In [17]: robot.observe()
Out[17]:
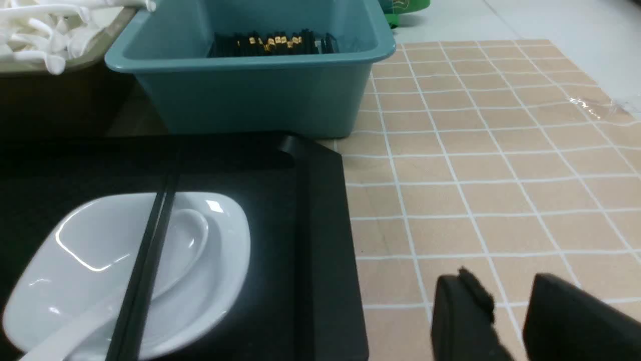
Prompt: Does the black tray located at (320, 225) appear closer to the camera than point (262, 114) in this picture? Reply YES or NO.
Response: YES

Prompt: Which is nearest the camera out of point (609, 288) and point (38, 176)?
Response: That's point (609, 288).

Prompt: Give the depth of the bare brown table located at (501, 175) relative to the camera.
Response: It's about 0.382 m away.

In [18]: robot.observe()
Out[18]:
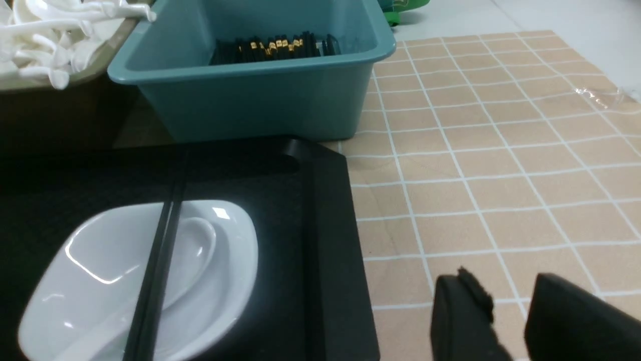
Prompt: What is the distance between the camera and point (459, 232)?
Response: I'd say 0.327 m.

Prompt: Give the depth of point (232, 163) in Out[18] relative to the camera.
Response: It's 0.405 m away.

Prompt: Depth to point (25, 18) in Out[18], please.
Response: Looks like 0.460 m.

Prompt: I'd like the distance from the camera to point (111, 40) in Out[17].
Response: 0.392 m from the camera.

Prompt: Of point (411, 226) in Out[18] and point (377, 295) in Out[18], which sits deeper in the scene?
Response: Point (411, 226) in Out[18].

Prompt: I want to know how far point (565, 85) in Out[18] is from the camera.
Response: 0.483 m or so.

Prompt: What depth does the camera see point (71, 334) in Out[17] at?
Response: Around 0.239 m.

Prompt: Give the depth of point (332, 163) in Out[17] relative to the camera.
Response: I'd say 0.344 m.

